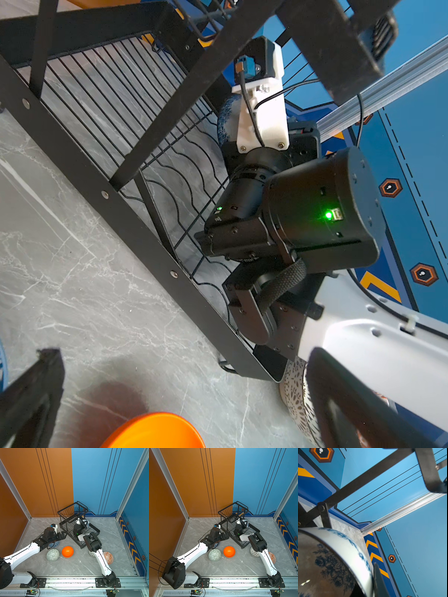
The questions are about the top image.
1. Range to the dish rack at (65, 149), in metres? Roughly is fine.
0.21
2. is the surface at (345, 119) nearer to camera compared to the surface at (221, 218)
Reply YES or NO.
NO
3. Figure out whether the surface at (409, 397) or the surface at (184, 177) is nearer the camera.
surface at (409, 397)
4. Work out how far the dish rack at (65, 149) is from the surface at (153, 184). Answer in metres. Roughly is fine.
0.12
